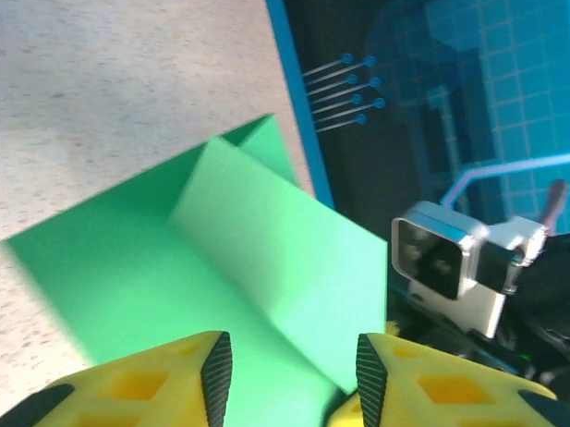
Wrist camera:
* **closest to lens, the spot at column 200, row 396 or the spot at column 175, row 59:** spot at column 200, row 396
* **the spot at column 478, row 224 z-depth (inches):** 7.1
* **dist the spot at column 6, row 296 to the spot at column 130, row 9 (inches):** 12.2
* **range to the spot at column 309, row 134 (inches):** 28.2
